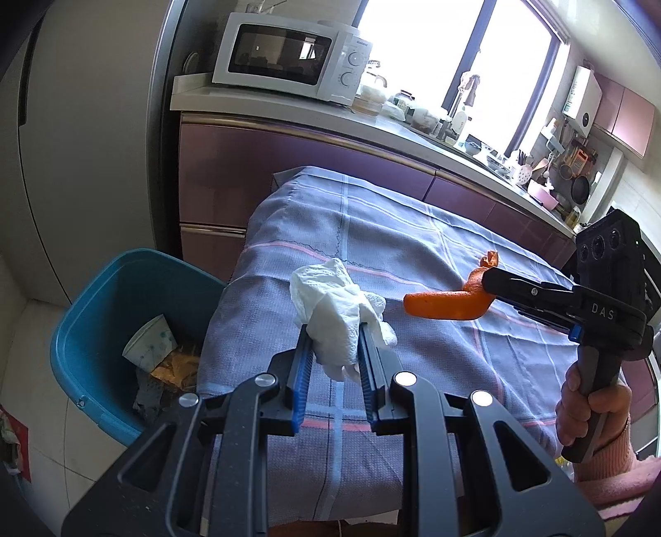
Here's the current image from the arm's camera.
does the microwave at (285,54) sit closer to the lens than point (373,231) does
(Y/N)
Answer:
N.
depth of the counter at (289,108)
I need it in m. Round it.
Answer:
Roughly 0.50 m.
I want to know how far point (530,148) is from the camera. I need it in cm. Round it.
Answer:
It's 128 cm away.
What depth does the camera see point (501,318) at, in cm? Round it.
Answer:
Estimated at 29 cm.
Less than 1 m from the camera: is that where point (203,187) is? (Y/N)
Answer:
Y.
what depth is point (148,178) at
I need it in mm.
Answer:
447 mm, roughly.
